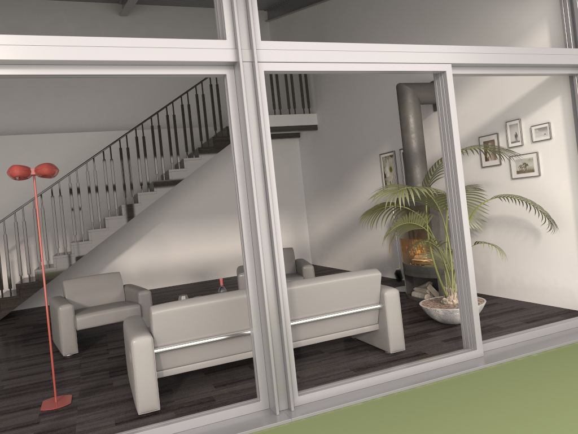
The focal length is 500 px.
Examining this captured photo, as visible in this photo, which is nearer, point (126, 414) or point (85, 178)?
point (126, 414)

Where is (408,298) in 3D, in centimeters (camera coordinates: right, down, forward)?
(147, 123, 614)

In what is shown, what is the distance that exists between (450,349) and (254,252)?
76.7 inches

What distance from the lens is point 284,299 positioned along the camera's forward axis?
3177 mm

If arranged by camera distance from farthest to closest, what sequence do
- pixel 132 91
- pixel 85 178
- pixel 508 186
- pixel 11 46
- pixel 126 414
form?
pixel 132 91
pixel 85 178
pixel 508 186
pixel 126 414
pixel 11 46

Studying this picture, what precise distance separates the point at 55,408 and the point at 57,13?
8.68m

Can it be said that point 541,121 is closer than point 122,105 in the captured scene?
Yes

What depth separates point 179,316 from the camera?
3.42m

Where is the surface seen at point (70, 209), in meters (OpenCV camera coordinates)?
(-3.91, 0.21, 8.93)

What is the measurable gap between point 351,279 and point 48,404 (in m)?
2.45

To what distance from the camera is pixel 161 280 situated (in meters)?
9.44

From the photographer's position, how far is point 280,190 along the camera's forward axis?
34.2 feet

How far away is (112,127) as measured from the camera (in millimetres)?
10220

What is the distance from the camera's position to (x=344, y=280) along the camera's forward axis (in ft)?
12.7

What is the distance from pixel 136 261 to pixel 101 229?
1.32 metres

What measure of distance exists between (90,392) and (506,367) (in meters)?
3.13

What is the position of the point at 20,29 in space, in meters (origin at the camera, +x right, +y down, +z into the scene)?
(-5.21, -3.26, 9.69)

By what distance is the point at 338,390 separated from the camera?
3282mm

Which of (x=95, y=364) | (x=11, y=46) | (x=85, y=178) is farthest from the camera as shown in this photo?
(x=85, y=178)

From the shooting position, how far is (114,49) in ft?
9.41

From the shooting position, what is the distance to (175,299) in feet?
25.8

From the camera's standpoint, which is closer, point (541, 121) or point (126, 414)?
point (126, 414)

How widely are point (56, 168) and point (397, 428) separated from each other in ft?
9.71
